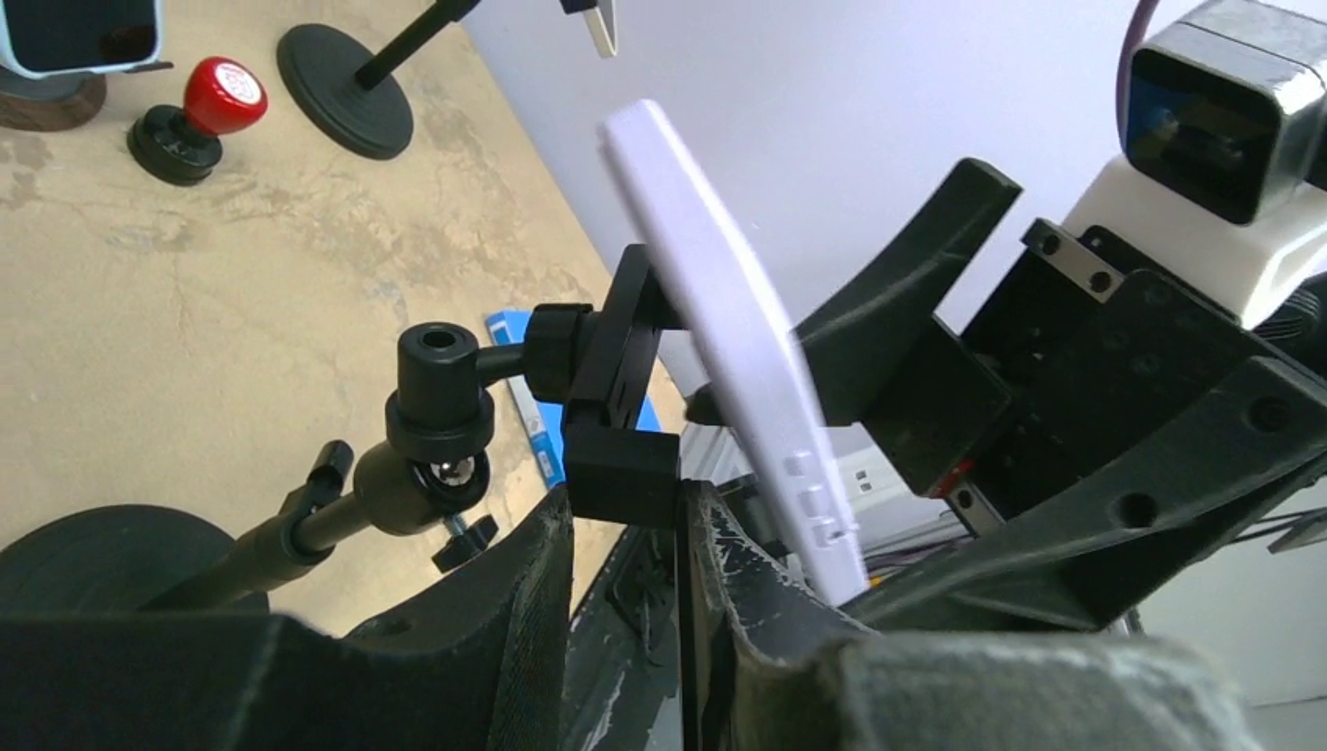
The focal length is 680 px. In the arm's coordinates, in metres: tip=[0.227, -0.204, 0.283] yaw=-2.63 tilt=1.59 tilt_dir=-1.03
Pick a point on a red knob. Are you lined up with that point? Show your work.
Red knob: pixel (222, 93)
Spot straight below the gripper: (97, 736)
Gap right in the picture ≈ -0.121 m (measured parallel to the ground, though from here the point appears right of the landing spot)
Gap up in the picture ≈ 0.267 m
Picture right, in the arm's axes = (cos(yaw), sin(yaw)) = (cos(-2.63), sin(-2.63)) = (-0.872, -0.490)
Picture up, in the arm's axes = (-sin(yaw), cos(yaw)) = (0.490, -0.872)
Move = gap right * picture right + gap up * picture up = -0.121 * (-0.872, -0.490) + 0.267 * (0.490, -0.872) = (0.236, -0.174) m
Goal = tip + move = (0.227, -0.204) + (0.236, -0.174) = (0.463, -0.378) m
Distance to move = sqrt(0.236^2 + (-0.174)^2) = 0.293 m
Lined up (within 0.02 m)? 0.293 >= 0.02, so no
